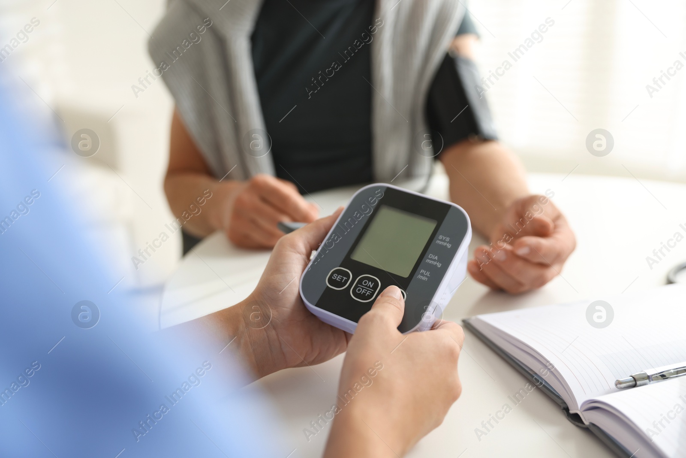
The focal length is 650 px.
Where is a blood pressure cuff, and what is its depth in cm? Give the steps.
Position in the image: (458, 104)
Edge pixels: (451, 55), (463, 139)
Apparent span = sqrt((463 - 451)^2 + (139 - 55)^2) = 85 px
Real span: about 10.6 cm
Distance from the camera = focal length * real span / apparent span = 650 * 10.6 / 85 = 81.1 cm
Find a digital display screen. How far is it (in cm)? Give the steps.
Position in the image: (394, 240)
Edge pixels: (355, 260), (434, 219)
Apparent span = sqrt((434 - 355)^2 + (260 - 219)^2) = 89 px
Real span: about 7.1 cm
Distance from the camera = focal length * real span / apparent span = 650 * 7.1 / 89 = 51.9 cm
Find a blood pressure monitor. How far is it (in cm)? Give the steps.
Position in the image: (389, 258)
Edge pixels: (301, 295), (468, 222)
Apparent span = sqrt((468 - 301)^2 + (295 - 222)^2) = 182 px
Real span: about 14.5 cm
Distance from the camera = focal length * real span / apparent span = 650 * 14.5 / 182 = 51.8 cm
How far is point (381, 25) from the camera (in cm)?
80.7
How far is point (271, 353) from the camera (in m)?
0.495
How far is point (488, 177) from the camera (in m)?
0.742
